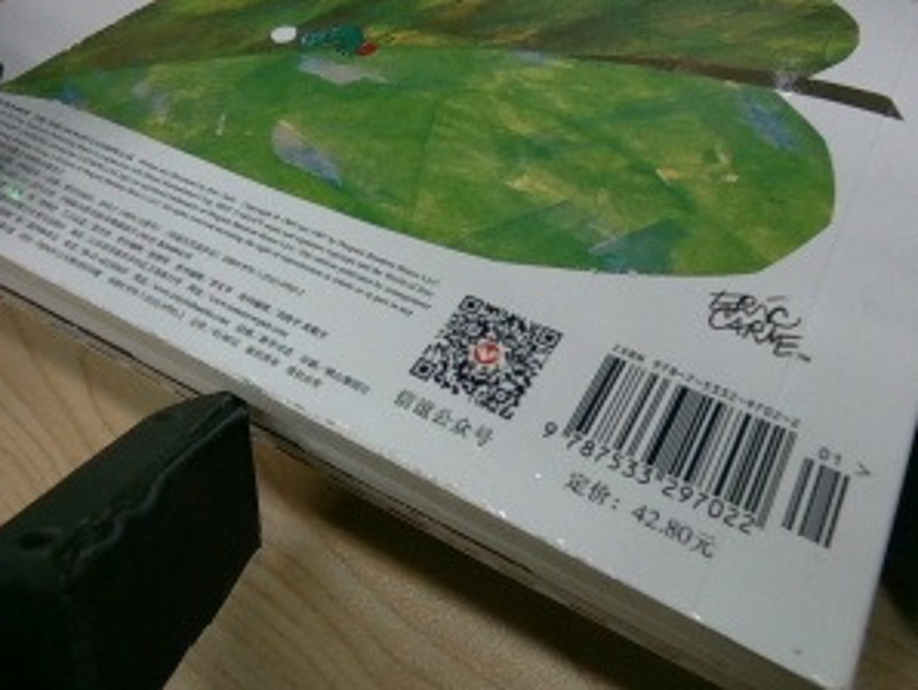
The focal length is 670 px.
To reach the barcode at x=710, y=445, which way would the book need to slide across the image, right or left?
right
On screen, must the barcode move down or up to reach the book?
up
